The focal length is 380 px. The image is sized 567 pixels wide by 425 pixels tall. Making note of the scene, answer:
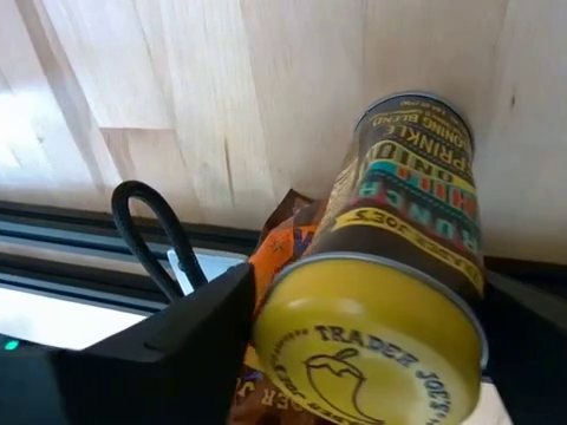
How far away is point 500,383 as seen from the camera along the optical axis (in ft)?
0.276

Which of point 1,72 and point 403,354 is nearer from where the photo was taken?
point 403,354

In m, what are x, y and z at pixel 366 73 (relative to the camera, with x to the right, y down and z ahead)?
(0.033, -0.054, 0.148)

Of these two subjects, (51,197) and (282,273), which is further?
(51,197)

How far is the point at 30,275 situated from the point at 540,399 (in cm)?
33.1

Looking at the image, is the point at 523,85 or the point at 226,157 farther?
the point at 226,157

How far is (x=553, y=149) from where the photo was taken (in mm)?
140

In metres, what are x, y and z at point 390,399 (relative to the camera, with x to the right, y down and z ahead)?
(0.023, 0.040, 0.079)

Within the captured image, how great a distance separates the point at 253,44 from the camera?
0.157 m

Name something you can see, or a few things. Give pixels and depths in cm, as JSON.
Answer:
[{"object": "spice jar", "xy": [406, 201], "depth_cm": 9.1}]

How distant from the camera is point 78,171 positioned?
0.239 m

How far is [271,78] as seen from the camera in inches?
6.41

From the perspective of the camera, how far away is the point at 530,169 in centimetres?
14.7

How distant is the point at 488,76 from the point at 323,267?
0.349 ft

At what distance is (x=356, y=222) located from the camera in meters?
0.085

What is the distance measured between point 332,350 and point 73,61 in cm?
18.9

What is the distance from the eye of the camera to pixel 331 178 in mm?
182

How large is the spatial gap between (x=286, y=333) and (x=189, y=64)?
136mm
